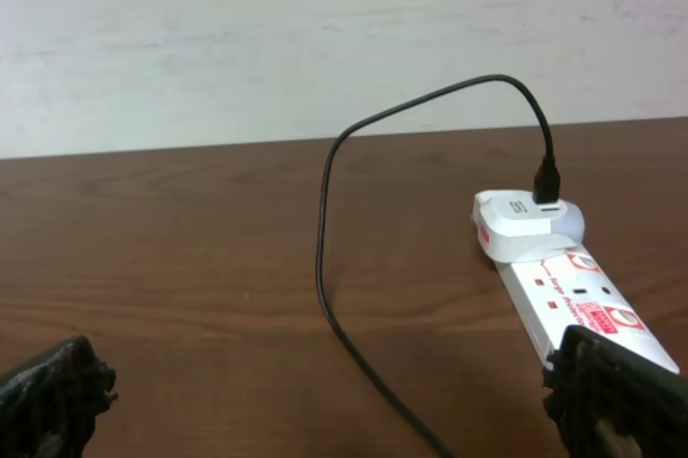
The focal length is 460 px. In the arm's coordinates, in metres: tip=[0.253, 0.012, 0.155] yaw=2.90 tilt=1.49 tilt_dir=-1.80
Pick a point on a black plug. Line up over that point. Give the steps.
Black plug: at (547, 182)
Going straight down, the gripper lands: below the image
Offset right in the image ≈ 0.156 m
Offset up in the image ≈ 0.230 m
Image right, in the arm's axes = (cos(yaw), sin(yaw)) = (cos(2.90), sin(2.90)) = (-0.971, 0.239)
Image up, in the arm's axes = (-sin(yaw), cos(yaw)) = (-0.239, -0.971)
Move = offset right × image right + offset up × image up = 0.156 × (-0.971, 0.239) + 0.230 × (-0.239, -0.971) = (-0.206, -0.186) m
New position = tip + move = (0.253, 0.012) + (-0.206, -0.186) = (0.047, -0.174) m
Distance to move = √((-0.206)² + (-0.186)²) = 0.278 m
Lined up to begin with (within 0.02 m)? 0.278 ≥ 0.02, so no
